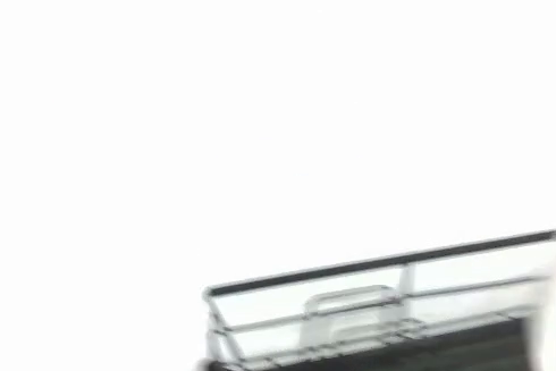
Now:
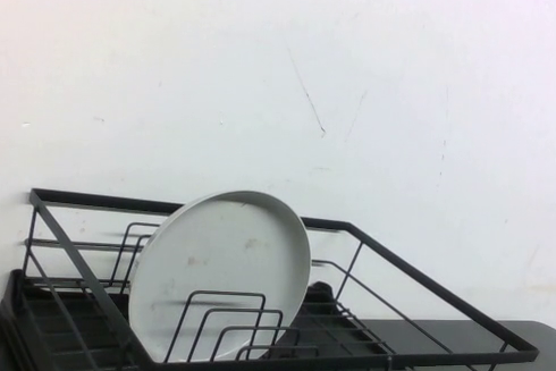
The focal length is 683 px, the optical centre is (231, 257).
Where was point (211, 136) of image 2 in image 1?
[385, 189]
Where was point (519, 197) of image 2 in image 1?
out of view
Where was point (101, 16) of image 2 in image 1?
[239, 106]
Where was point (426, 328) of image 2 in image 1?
out of view
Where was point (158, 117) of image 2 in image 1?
[320, 186]
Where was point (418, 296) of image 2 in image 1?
out of view
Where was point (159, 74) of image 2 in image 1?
[313, 144]
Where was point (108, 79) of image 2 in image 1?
[259, 165]
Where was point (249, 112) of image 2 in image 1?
[426, 153]
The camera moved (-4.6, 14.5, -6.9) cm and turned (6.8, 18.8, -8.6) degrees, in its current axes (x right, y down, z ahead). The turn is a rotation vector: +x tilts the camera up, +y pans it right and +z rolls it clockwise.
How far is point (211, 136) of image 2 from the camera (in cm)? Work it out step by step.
In image 1: (385, 189)
Lens distortion: small
Corrected for the turn = (385, 189) rotated by (-6.8, -18.8, 8.6) degrees = (161, 278)
Parallax in y = 278 − 136 = 142 px
Pixels from centre = 278 − 257 = 21 px
Depth = (focal length × move down − pixels from centre × move ahead) ÷ parallax = (683 × 14.5 − 21 × (-6.9)) ÷ 142 = (9903.5 − (-144.9)) ÷ 142 = 10048.4 ÷ 142 = 70.8 cm
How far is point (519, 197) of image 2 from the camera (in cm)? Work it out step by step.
In image 1: out of view, so can't triangulate
Depth ≈ 96.4 cm
